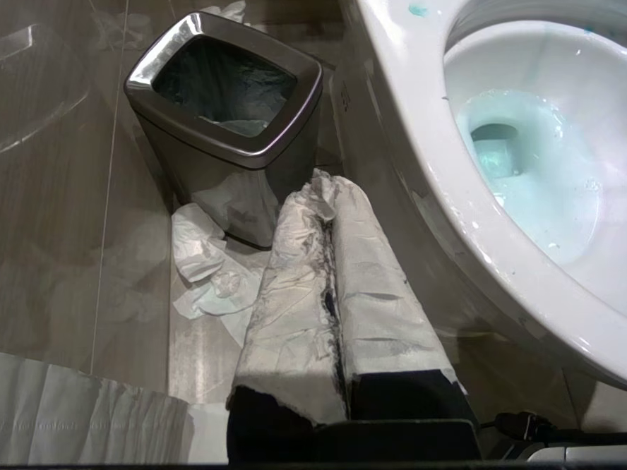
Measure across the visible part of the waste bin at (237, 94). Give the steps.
Real size ≈ 29.3 cm
Edge pixels: (178, 197), (271, 37)
Size in the image = √((271 - 178)² + (197 - 37)²) = 185 px
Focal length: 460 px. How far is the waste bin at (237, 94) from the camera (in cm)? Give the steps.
Distance = focal length · real size / size in the image = 460 · 29.3 / 185 = 72.9 cm
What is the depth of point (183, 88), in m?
0.672
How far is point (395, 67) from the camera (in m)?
0.435
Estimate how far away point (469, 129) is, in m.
0.599
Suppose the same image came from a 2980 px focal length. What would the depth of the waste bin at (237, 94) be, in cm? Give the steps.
Distance = focal length · real size / size in the image = 2980 · 29.3 / 185 = 472.0 cm
